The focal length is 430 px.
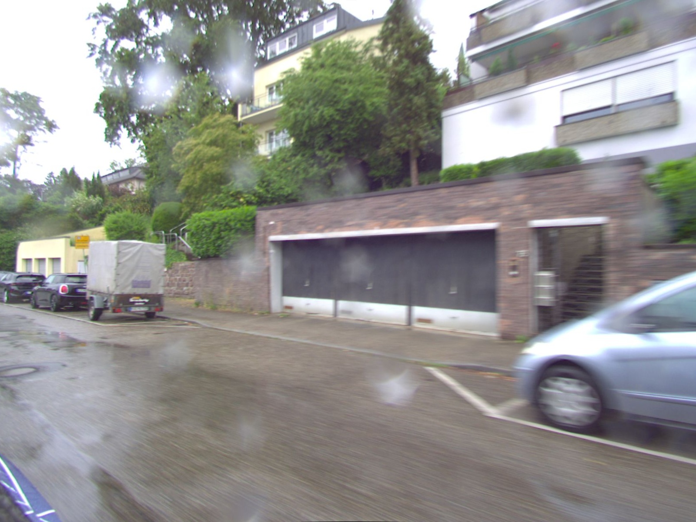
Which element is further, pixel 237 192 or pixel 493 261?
pixel 237 192

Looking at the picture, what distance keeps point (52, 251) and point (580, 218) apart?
35586mm

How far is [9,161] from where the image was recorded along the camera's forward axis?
51.8m

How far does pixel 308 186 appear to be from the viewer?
2077cm

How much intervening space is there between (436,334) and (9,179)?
58.1m

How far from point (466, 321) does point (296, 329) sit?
14.2 feet

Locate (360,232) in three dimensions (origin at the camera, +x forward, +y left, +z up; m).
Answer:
(11.32, -0.34, 0.71)

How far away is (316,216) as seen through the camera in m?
12.5

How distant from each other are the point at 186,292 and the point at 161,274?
23.8 ft

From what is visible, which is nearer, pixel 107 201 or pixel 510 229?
pixel 510 229

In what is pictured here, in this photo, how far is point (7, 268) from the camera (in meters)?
36.8

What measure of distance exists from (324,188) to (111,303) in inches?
457

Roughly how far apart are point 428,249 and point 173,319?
893cm

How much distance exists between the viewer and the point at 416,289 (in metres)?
10.7

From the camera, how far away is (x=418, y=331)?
34.6 ft

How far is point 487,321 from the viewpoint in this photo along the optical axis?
948 centimetres

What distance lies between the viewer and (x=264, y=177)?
61.8 feet

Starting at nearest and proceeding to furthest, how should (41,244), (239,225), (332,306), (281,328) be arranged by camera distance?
(281,328) → (332,306) → (239,225) → (41,244)

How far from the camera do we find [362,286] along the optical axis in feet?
39.5

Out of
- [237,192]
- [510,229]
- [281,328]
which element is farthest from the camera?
[237,192]

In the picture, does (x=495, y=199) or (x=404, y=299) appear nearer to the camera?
(x=495, y=199)

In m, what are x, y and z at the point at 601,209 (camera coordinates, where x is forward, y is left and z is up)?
(7.61, -4.49, 0.89)

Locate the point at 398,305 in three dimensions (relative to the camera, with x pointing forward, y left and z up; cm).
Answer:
(1112, -129, -112)
